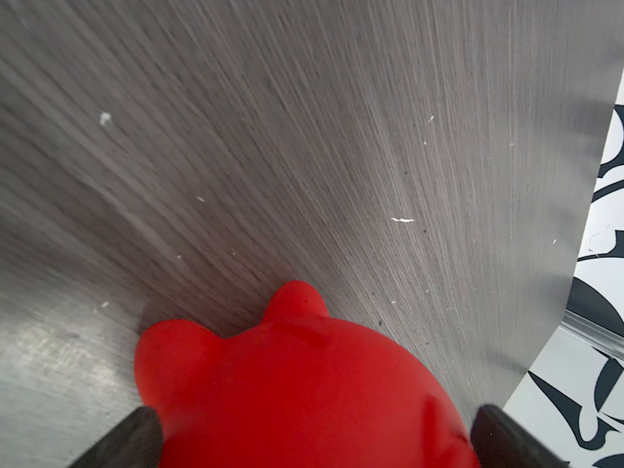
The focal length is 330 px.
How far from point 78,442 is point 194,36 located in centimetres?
14.1

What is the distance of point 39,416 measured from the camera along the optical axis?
108 mm

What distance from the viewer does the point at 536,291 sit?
502 mm

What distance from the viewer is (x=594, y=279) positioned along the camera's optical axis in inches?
25.38

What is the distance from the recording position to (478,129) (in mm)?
220

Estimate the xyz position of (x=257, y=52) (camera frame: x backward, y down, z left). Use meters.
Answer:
(-0.112, -0.057, 0.018)

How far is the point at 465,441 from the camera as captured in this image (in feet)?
0.285

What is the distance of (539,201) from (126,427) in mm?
405

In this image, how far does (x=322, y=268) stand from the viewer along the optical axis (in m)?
0.172

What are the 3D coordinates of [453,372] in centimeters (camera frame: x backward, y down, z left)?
(-38.8, 15.4, -16.8)

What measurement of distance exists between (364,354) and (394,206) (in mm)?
116

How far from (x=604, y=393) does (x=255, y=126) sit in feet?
3.022

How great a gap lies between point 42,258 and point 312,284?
111 millimetres

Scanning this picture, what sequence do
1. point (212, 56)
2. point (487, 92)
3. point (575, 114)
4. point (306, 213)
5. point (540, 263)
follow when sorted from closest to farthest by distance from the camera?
1. point (212, 56)
2. point (306, 213)
3. point (487, 92)
4. point (575, 114)
5. point (540, 263)

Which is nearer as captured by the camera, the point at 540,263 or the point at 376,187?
the point at 376,187

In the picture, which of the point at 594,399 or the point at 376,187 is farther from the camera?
the point at 594,399

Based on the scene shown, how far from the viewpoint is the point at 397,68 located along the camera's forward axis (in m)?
0.154

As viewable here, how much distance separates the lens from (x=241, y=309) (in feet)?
0.481

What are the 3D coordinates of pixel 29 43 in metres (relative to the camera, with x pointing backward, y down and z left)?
(-0.077, -0.042, 0.067)

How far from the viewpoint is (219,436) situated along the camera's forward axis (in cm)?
7.6

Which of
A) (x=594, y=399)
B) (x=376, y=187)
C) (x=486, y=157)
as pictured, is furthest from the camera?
(x=594, y=399)

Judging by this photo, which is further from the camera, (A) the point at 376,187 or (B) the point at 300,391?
(A) the point at 376,187

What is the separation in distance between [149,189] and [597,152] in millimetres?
529
